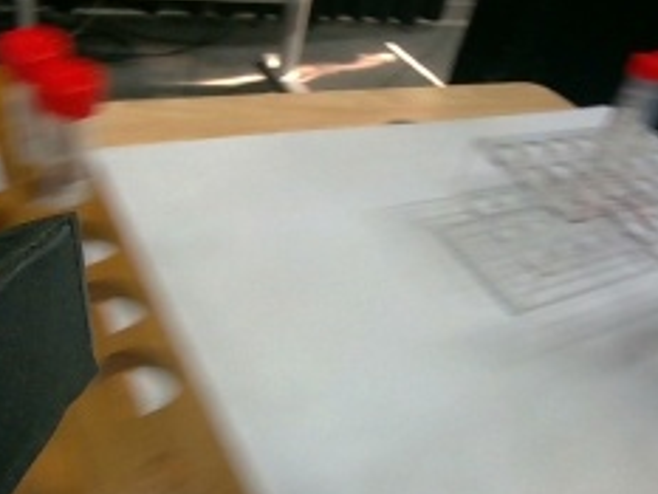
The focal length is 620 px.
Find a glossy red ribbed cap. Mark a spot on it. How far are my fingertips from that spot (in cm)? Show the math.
Where the fingertips would meet: pixel (382, 256), depth ≈ 11.4 cm
Glossy red ribbed cap: pixel (66, 80), depth ≈ 19.2 cm
Forward = object depth - fingertip depth = 19.2 - 11.4 = 7.8 cm
Right of the fingertips ≈ -9.2 cm
Down from the fingertips ≈ -5.0 cm
Distance = √(forward² + right² + down²) = √(7.8² + (-9.2)² + (-5.0)²) = 13.1 cm
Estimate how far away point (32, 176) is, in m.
0.226
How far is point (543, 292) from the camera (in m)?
0.374
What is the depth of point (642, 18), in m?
1.240
